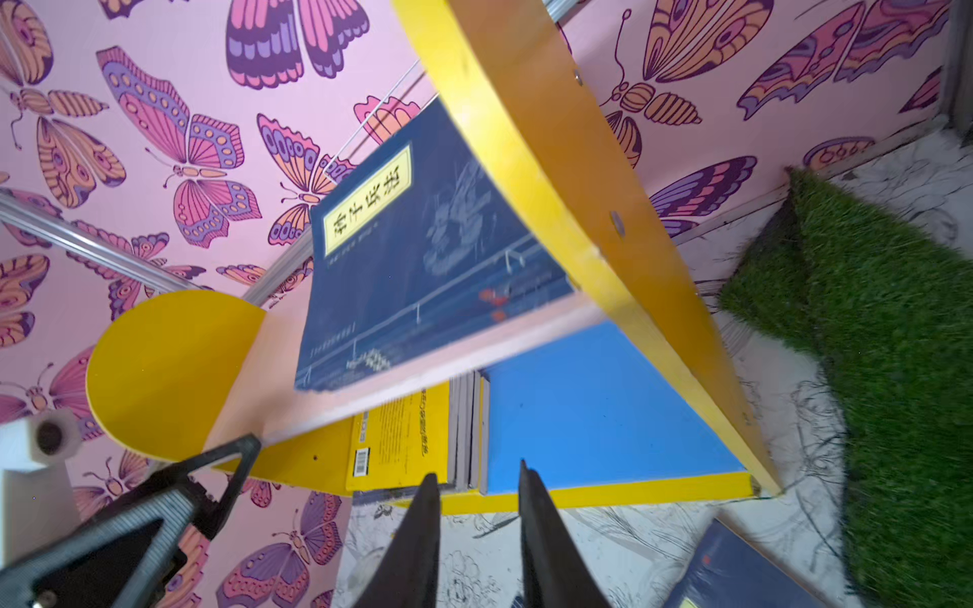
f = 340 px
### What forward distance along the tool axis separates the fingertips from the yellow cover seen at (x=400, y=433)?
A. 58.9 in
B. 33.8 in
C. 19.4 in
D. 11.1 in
D

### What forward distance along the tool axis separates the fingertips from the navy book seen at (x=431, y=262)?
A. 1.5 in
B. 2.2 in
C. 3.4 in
C

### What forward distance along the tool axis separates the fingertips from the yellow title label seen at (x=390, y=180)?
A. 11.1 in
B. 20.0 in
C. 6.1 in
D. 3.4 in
C

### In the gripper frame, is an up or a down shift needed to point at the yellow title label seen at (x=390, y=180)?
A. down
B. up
B

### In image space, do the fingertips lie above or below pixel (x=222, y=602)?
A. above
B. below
A

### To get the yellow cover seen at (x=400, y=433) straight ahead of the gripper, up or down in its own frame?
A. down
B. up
A

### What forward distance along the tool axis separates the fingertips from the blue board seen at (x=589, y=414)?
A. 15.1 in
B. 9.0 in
B

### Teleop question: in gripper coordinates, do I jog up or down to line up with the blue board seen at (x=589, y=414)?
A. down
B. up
A

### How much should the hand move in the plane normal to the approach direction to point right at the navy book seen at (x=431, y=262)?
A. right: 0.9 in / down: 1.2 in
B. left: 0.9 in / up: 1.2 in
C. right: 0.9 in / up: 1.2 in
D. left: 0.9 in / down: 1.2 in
B

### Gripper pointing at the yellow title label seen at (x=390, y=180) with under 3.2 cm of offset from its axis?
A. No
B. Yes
A

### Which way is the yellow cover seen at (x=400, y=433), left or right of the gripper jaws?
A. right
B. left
B

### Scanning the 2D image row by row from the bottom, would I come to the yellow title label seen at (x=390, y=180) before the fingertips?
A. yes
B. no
B

